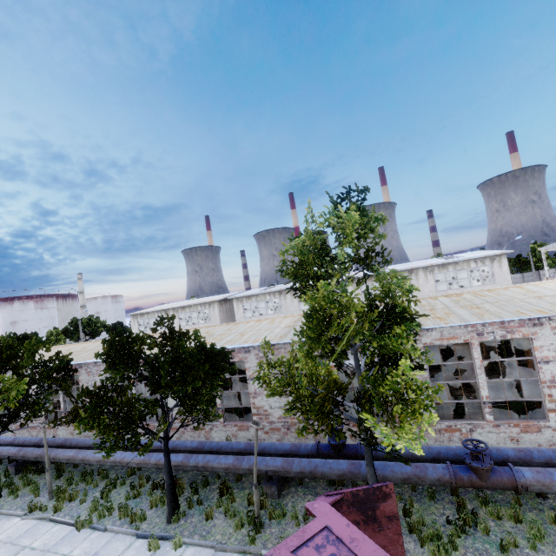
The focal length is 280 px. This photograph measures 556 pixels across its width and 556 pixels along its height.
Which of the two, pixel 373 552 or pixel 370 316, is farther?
pixel 370 316

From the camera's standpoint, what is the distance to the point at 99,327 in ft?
223

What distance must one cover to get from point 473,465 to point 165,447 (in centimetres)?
1001

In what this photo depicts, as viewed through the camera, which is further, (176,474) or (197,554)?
(176,474)

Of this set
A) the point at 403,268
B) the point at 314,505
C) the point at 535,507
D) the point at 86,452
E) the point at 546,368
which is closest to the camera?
the point at 314,505

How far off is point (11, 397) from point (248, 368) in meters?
9.91

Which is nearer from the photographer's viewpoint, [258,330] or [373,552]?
[373,552]

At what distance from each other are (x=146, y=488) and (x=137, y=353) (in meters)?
6.98

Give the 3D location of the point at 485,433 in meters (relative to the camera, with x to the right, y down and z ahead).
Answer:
(8.08, 6.05, 10.84)

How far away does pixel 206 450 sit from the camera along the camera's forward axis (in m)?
12.2

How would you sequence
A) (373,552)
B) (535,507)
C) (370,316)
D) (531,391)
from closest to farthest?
(373,552) < (370,316) < (535,507) < (531,391)

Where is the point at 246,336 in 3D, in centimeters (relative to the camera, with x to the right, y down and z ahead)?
(-182, 336, 1593)

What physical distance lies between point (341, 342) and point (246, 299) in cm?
3206

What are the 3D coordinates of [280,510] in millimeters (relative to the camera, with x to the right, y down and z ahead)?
(72, 7654, 9156)

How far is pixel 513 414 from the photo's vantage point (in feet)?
37.6

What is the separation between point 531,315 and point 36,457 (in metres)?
23.5

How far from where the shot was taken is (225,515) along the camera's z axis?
962 cm

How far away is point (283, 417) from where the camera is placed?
44.3 ft

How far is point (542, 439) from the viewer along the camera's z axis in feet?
33.7

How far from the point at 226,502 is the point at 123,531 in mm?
3492

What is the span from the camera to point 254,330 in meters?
17.0

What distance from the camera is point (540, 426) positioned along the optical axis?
10.3 m

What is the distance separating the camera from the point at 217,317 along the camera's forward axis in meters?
40.1
